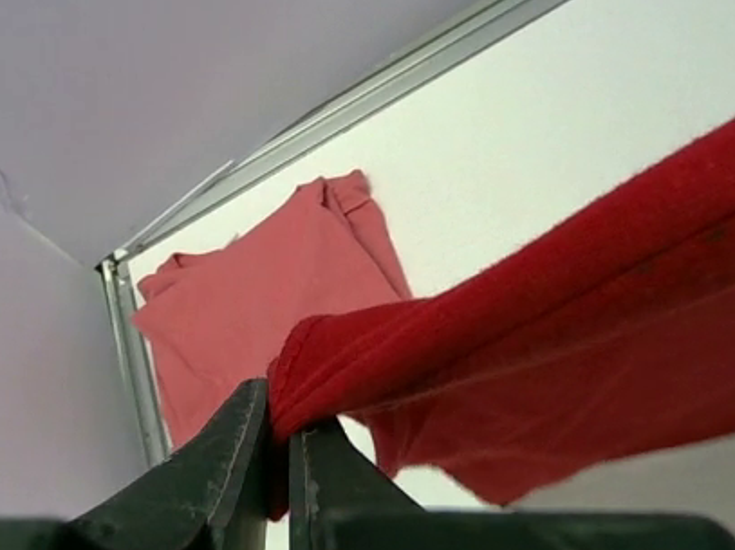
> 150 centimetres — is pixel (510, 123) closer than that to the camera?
Yes
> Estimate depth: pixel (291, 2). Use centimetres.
67.5 centimetres
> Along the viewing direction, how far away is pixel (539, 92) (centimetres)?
70.7 centimetres
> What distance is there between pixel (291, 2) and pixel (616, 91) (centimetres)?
31.3 centimetres
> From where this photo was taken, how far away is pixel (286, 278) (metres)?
0.658 metres
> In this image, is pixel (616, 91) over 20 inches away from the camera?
Yes
